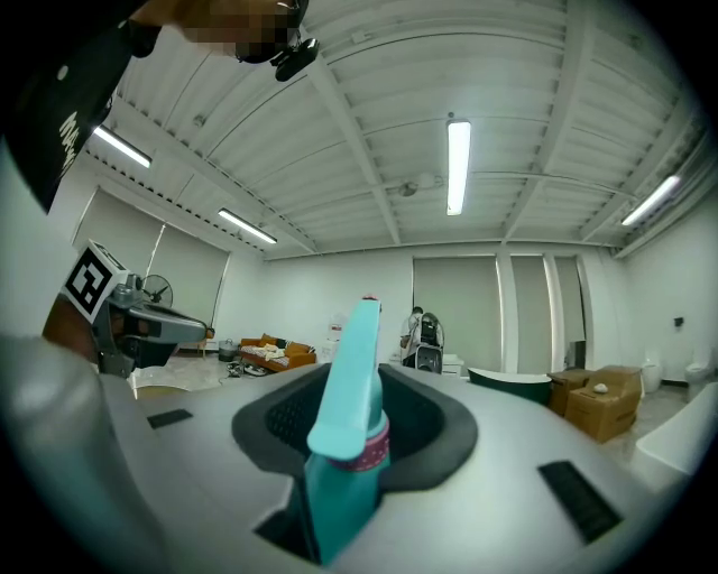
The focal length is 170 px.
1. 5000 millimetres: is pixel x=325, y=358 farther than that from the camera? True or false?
false
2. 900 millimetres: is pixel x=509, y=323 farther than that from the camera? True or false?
true
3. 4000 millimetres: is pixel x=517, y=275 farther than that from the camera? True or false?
false
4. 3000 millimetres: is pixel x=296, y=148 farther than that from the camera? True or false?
false
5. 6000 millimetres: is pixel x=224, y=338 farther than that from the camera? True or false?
false
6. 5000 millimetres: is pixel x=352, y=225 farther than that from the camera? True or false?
false
